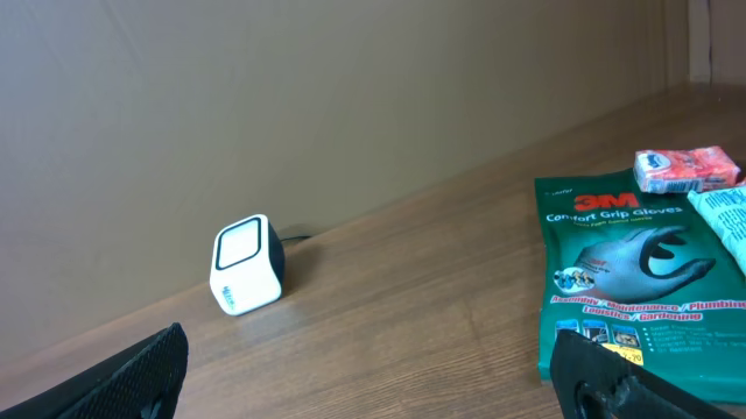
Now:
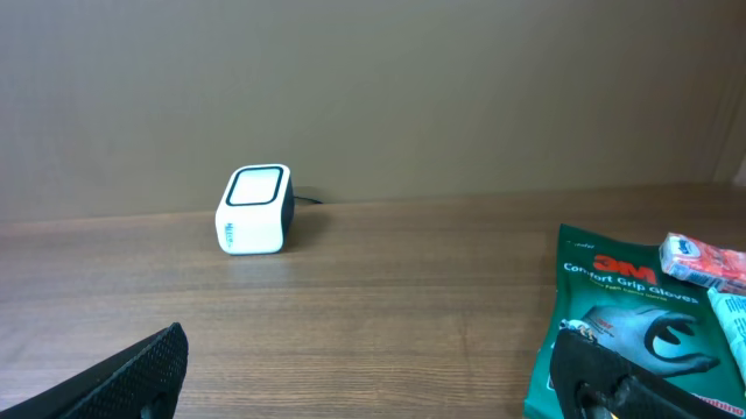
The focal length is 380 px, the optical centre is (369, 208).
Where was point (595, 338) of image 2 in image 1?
[591, 279]
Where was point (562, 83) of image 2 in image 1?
[491, 46]
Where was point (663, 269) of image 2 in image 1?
[642, 189]
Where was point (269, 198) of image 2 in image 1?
[255, 250]
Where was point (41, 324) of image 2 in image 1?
out of view
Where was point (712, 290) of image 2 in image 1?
[691, 193]
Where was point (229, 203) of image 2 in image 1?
[218, 267]
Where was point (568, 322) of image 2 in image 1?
[562, 273]
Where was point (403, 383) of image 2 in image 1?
[424, 386]
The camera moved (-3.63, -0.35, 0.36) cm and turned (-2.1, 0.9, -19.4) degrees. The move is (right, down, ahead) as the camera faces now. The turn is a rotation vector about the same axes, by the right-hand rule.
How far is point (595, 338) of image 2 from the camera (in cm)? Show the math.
In image 1: (591, 279)
Lens distortion: small
Without the rotation = (591, 279) rotated by (2.1, -0.9, 19.4) degrees = (548, 332)
Disparity in x = 548 - 595 = -47 px
Pixels from centre = 548 - 369 = 179 px
Depth = (focal length * move right - pixels from centre * move ahead) / disparity = (380 * (-3.63) - 179 * 0.36) / (-47) = (-1379.4 - 64.44) / (-47) = -1443.84 / (-47) = 30.7 cm
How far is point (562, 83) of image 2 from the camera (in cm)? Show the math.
In image 1: (491, 46)
Lens distortion: small
Without the rotation = (491, 46) rotated by (2.1, -0.9, 19.4) degrees = (536, 80)
Disparity in x = 536 - 562 = -26 px
Pixels from centre = 536 - 369 = 167 px
Depth = (focal length * move right - pixels from centre * move ahead) / disparity = (380 * (-3.63) - 167 * 0.36) / (-26) = (-1379.4 - 60.12) / (-26) = -1439.52 / (-26) = 55.4 cm
